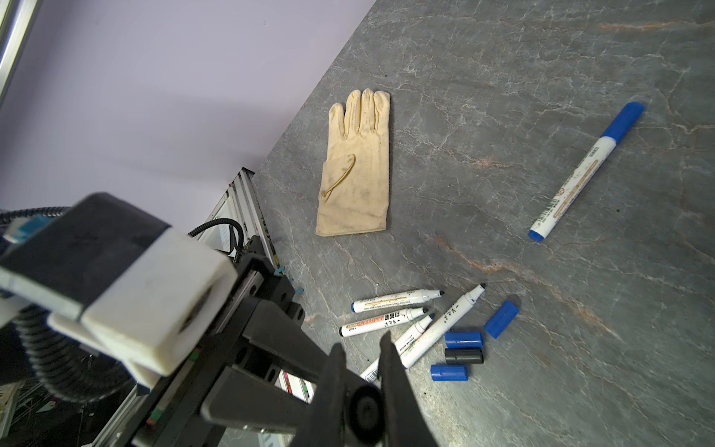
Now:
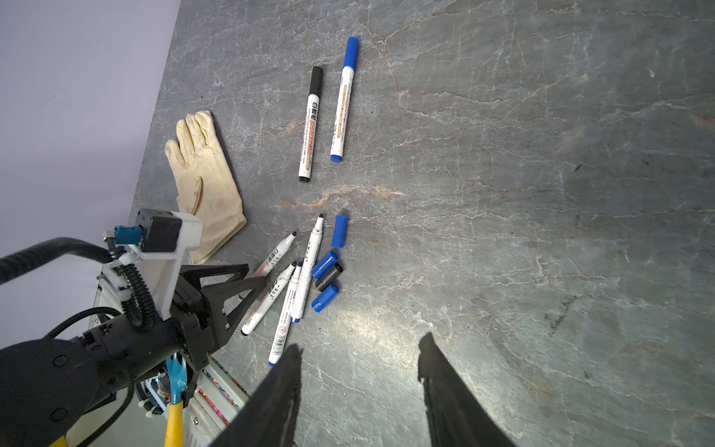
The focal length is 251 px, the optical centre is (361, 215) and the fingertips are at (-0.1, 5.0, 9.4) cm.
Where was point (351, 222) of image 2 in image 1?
[520, 317]
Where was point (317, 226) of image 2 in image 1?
[474, 294]
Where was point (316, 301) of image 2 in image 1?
[437, 369]
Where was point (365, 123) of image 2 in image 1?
[600, 218]
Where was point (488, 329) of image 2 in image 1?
out of view
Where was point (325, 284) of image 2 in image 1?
[457, 362]
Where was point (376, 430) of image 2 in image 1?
out of view
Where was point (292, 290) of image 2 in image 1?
[412, 336]
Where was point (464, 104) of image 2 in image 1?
out of view
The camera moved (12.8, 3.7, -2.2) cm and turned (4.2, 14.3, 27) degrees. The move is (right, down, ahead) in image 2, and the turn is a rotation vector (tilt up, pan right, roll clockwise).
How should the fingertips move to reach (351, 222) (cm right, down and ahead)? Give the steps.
Match in image 1: (520, 317)
Lens distortion: small
Corrected for the turn = (520, 317) rotated by (-4.2, -14.3, -27) degrees = (475, 262)
Parallax in x = 475 − 351 = 124 px
Pixels from centre = 475 − 361 = 114 px
Depth = (focal length × move right − pixels from centre × move ahead) ÷ parallax = (251 × 12.8 − 114 × (-2.2)) ÷ 124 = (3212.8 − (-250.8)) ÷ 124 = 3463.6 ÷ 124 = 27.9 cm
Right of the camera = (x − centre x) × depth ÷ focal length = (351 − 361) × 27.9 ÷ 251 = -1.1 cm
Down from the camera = (y − centre y) × depth ÷ focal length = (222 − 215) × 27.9 ÷ 251 = 0.8 cm
From the fingertips = (right, down, depth) − fingertips = (-1.1, 0.8, 27.9) − (-0.1, 5.0, 9.4) = (-1.0, -4.2, 18.5) cm
Would closing now pinch that exact spot? no
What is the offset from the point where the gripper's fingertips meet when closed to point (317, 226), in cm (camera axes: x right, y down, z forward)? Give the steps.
Match in image 1: (474, 294)
Lens distortion: small
Corrected for the turn = (474, 294) rotated by (-4.2, -14.3, -27) degrees = (433, 264)
Parallax in x = 433 − 317 = 116 px
Pixels from centre = 433 − 361 = 72 px
Depth = (focal length × move right − pixels from centre × move ahead) ÷ parallax = (251 × 12.8 − 72 × (-2.2)) ÷ 116 = (3212.8 − (-158.4)) ÷ 116 = 3371.2 ÷ 116 = 29.1 cm
Right of the camera = (x − centre x) × depth ÷ focal length = (317 − 361) × 29.1 ÷ 251 = -5.1 cm
Down from the camera = (y − centre y) × depth ÷ focal length = (226 − 215) × 29.1 ÷ 251 = 1.3 cm
From the fingertips = (right, down, depth) − fingertips = (-5.1, 1.3, 29.1) − (-0.1, 5.0, 9.4) = (-5.0, -3.7, 19.7) cm
Would closing now pinch that exact spot? no
